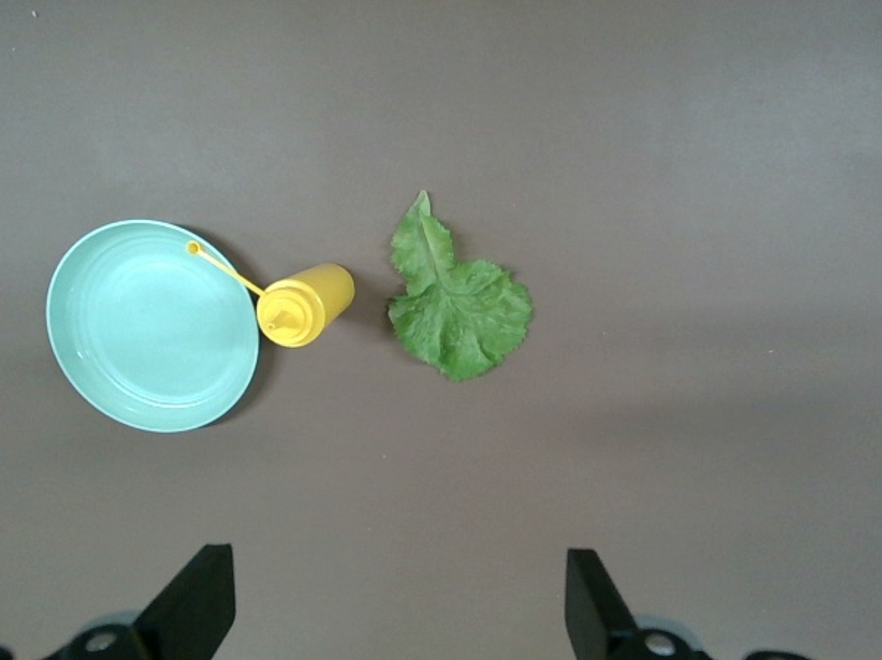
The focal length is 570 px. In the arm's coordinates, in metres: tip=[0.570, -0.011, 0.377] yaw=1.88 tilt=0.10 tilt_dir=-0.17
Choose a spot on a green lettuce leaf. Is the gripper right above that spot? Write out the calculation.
Green lettuce leaf: pixel (463, 316)
Spot straight below the gripper: (445, 337)
Gap right in the image ≈ 0.016 m
Gap up in the image ≈ 0.019 m
Image right, in the arm's axes = (cos(yaw), sin(yaw)) = (cos(1.88), sin(1.88)) = (-0.304, 0.953)
Image up, in the arm's axes = (-sin(yaw), cos(yaw)) = (-0.953, -0.304)
Move = gap right × image right + gap up × image up = 0.016 × (-0.304, 0.953) + 0.019 × (-0.953, -0.304) = (-0.023, 0.009) m
Target = tip + move = (0.570, -0.011) + (-0.023, 0.009) = (0.547, -0.002) m
Length of the move = √((-0.023)² + 0.009²) = 0.025 m
Lined up (within 0.02 m)? 0.025 ≥ 0.02, so no
